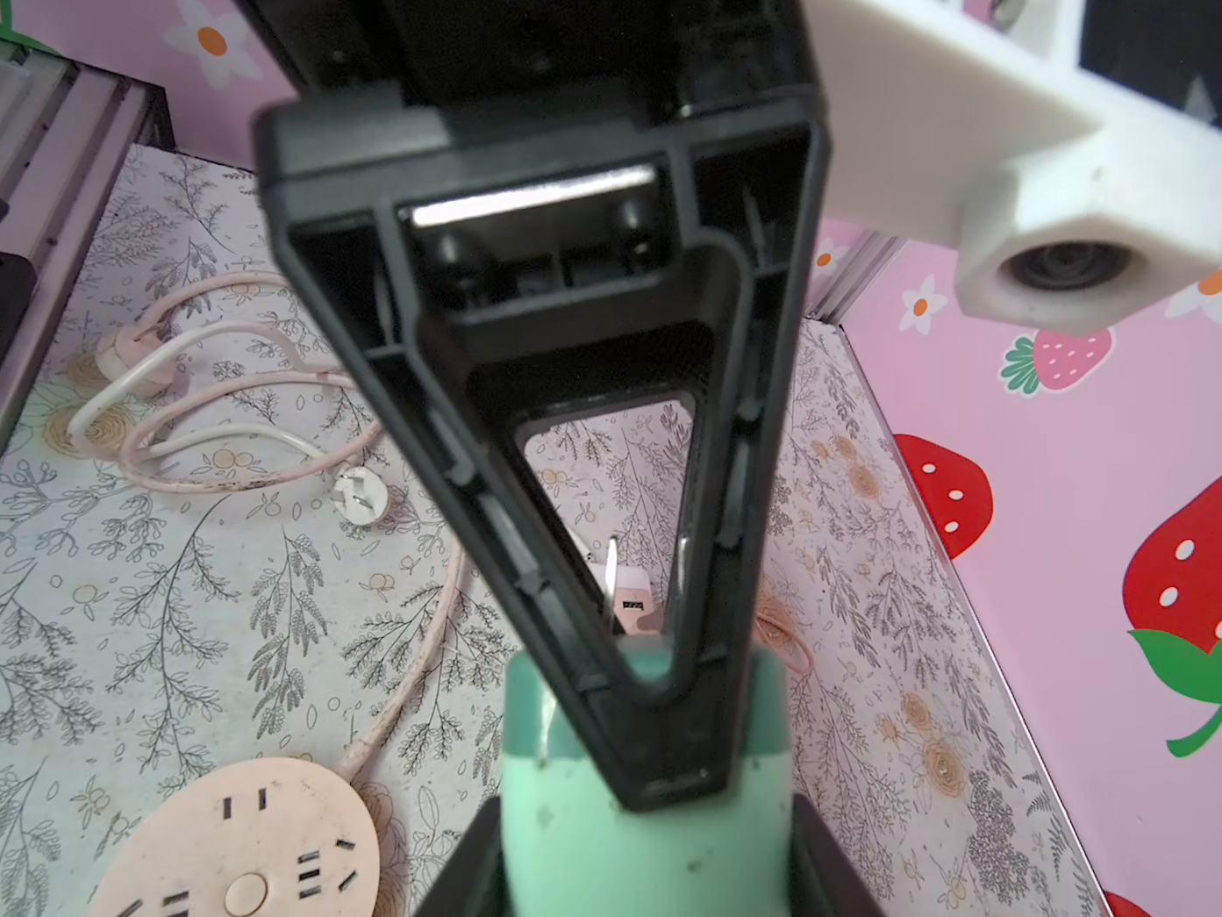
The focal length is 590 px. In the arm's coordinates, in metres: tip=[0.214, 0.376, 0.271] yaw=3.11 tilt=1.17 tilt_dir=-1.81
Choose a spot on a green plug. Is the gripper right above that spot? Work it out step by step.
Green plug: at (638, 895)
Spot straight below the gripper: (642, 834)
Offset right in the picture ≈ -0.007 m
Offset up in the picture ≈ -0.009 m
Picture right, in the arm's axes = (cos(yaw), sin(yaw)) = (cos(3.11), sin(3.11)) = (-1.000, 0.032)
Picture up, in the arm's axes = (-sin(yaw), cos(yaw)) = (-0.032, -1.000)
Move = offset right × picture right + offset up × picture up = -0.007 × (-1.000, 0.032) + (-0.009) × (-0.032, -1.000) = (0.007, 0.009) m
New position = tip + move = (0.214, 0.376) + (0.007, 0.009) = (0.221, 0.385) m
Distance to move = √(0.007² + 0.009²) = 0.011 m
Lined up (within 0.02 m)? 0.011 < 0.02, so yes
